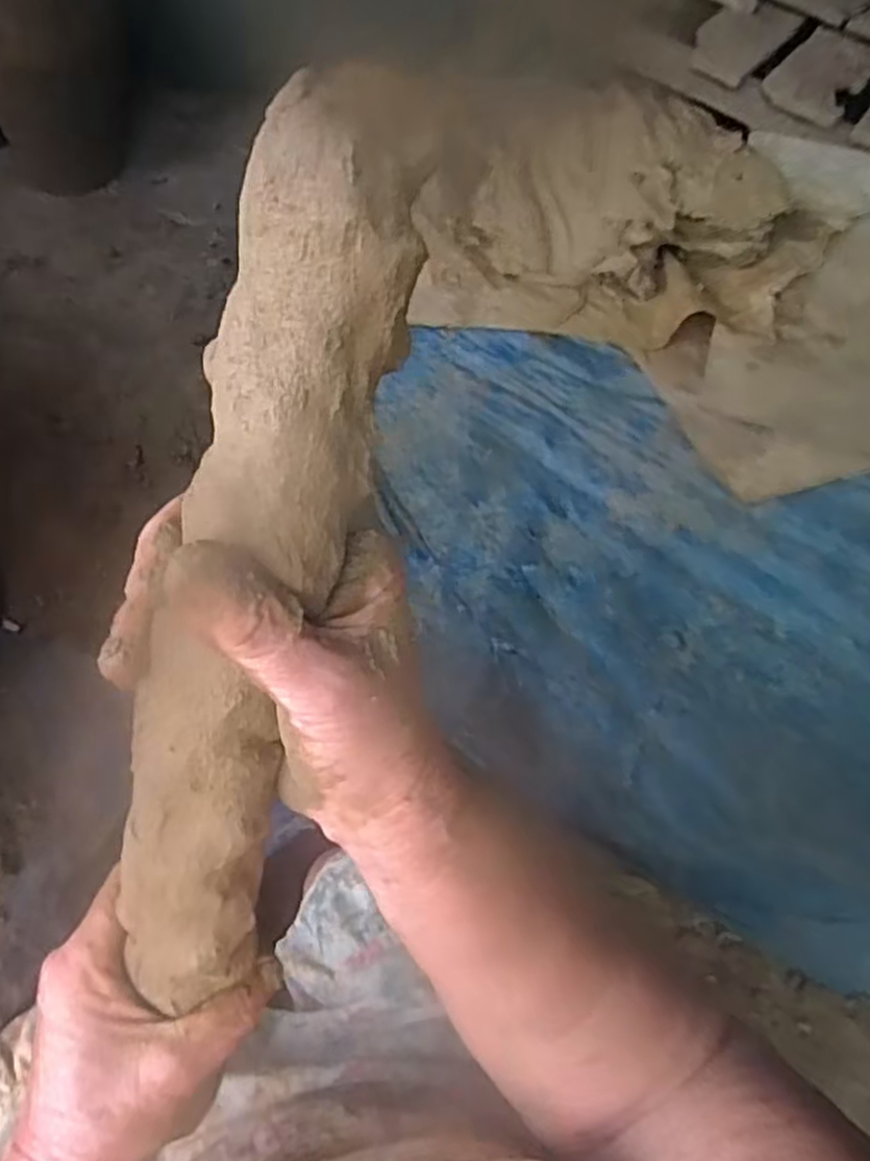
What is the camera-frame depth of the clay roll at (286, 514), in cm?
22.7
